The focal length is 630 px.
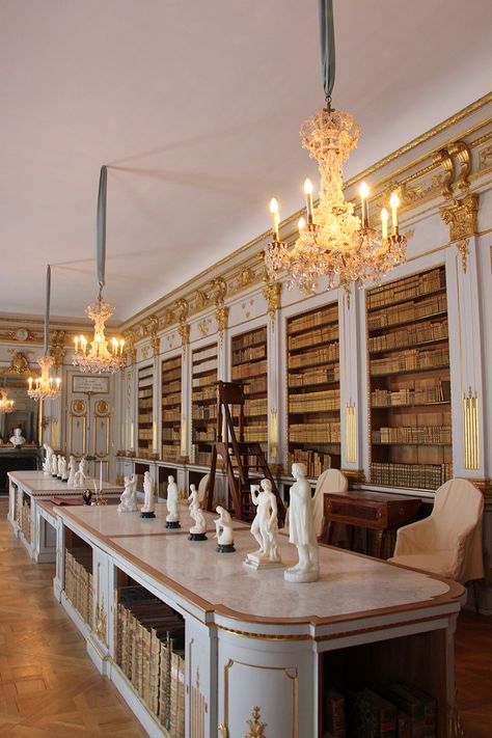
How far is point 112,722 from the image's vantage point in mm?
2949

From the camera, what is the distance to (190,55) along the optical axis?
4477 mm

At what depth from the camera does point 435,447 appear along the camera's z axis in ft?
19.5

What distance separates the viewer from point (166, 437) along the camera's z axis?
12.1 meters

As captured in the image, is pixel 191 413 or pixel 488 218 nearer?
pixel 488 218

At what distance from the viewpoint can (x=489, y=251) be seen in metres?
5.08

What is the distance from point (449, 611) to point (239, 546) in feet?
4.66

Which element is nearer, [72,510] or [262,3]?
[262,3]

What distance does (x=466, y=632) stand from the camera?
4.42 metres

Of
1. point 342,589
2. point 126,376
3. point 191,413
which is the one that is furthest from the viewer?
point 126,376

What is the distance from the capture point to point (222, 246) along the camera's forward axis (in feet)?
30.3

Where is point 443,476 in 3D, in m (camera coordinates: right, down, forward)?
(1.71, 0.94, 5.42)

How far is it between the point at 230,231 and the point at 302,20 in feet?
15.0

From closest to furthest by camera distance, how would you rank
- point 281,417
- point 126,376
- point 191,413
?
point 281,417, point 191,413, point 126,376

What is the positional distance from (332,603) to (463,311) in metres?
3.52

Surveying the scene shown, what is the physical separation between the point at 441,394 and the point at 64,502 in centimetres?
387

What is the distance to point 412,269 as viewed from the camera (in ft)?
19.1

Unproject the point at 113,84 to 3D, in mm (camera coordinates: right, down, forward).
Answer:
(-1025, -2202, 4844)

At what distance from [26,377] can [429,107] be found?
11.2 m

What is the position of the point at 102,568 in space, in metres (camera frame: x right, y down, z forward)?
(-0.85, 1.18, 3.71)

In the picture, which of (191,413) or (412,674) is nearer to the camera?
(412,674)

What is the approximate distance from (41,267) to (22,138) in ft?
15.6

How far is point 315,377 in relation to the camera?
291 inches
